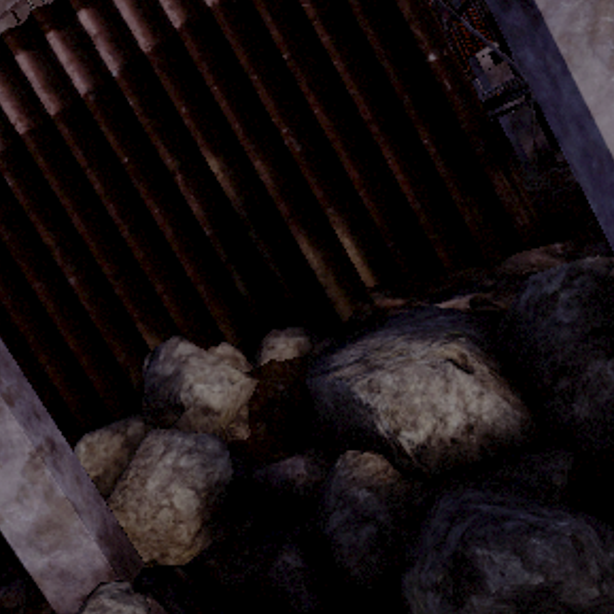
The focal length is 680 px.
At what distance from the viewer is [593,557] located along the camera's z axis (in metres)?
3.89

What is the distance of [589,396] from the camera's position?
18.8 ft

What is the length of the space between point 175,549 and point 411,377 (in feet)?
8.09

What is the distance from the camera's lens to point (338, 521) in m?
5.29

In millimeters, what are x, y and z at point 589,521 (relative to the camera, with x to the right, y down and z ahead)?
(1578, 1258, 4217)

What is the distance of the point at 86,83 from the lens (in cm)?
891

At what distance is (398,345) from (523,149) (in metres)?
14.8

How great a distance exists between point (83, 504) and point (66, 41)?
6.53 meters

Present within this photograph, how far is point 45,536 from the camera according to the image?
4.85m

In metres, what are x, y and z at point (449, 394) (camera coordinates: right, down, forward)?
(1.07, 0.71, 5.63)

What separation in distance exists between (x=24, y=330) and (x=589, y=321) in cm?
703

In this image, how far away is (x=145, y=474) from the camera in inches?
226

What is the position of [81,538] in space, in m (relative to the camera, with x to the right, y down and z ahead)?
(-1.73, 1.78, 4.88)

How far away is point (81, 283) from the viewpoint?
9.23 m

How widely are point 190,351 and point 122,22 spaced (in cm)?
453

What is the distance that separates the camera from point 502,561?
3757 mm

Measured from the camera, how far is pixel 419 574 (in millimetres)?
4362

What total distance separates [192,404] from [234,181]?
349 cm
